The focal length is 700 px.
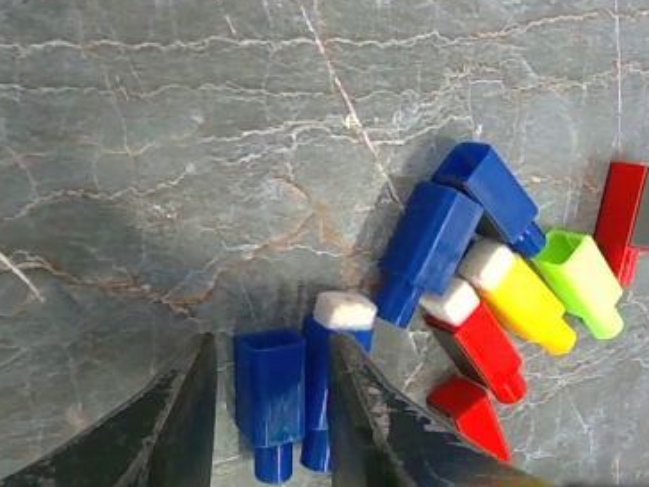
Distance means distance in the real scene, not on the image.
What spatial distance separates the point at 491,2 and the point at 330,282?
0.253 ft

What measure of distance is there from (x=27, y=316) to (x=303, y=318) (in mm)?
60

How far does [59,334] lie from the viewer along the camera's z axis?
134 mm

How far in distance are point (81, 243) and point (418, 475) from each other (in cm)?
8.4

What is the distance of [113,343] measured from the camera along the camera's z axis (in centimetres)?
14.0

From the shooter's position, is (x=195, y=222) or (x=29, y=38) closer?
(x=29, y=38)

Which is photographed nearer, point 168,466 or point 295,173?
point 168,466

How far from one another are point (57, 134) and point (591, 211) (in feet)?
0.47

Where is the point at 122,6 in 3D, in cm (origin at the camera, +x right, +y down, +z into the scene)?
(-3.8, -4.4, 12.9)

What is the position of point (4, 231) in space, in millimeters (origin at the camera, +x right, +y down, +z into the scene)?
(-60, -2, 126)

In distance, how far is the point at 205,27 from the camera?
13.7cm

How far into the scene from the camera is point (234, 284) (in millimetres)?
151

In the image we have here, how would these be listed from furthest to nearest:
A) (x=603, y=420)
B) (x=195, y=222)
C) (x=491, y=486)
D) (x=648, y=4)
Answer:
(x=603, y=420)
(x=648, y=4)
(x=195, y=222)
(x=491, y=486)

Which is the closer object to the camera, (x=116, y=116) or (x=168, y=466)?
(x=168, y=466)

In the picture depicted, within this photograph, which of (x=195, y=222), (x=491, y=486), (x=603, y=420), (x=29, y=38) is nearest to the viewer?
(x=491, y=486)

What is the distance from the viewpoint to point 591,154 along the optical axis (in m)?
0.20

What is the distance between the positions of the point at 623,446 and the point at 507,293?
3.58 inches

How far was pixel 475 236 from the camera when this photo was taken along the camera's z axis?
0.589 ft

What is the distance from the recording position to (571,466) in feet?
0.71

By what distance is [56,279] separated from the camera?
0.13 m

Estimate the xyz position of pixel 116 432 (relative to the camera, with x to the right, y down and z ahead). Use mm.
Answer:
(-28, 25, 91)

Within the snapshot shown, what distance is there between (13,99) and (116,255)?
35 mm

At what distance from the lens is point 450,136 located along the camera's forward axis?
171mm
